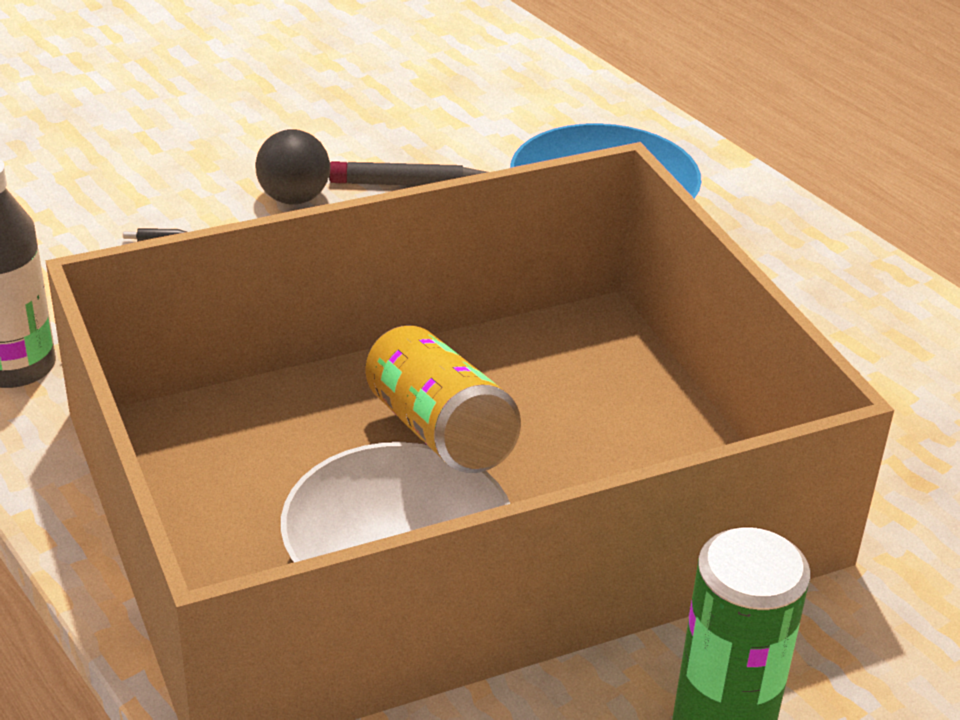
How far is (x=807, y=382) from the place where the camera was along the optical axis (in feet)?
3.148

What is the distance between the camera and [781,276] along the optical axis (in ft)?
3.937

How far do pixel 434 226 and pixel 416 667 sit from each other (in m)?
0.325

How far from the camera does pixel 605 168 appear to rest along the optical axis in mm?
1100

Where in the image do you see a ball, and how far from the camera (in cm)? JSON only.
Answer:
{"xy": [292, 166], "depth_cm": 121.3}

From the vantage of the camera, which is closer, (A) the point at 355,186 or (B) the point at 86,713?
(A) the point at 355,186

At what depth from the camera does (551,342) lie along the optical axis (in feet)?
3.687

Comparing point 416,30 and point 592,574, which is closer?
point 592,574

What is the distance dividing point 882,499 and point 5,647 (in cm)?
135.9

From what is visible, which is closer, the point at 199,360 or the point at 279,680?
the point at 279,680

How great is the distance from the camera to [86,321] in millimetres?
1006

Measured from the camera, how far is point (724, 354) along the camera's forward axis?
1048mm

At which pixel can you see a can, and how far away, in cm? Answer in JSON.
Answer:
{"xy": [443, 399], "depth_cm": 92.9}

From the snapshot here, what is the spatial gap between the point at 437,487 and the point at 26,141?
0.534 metres

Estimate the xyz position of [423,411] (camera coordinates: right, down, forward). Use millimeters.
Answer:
(-32, 30, 944)

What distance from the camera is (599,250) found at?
1142mm

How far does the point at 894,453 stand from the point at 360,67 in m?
0.613

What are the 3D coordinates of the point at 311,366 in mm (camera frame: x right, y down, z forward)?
(-112, 4, 1094)

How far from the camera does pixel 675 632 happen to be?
924 millimetres
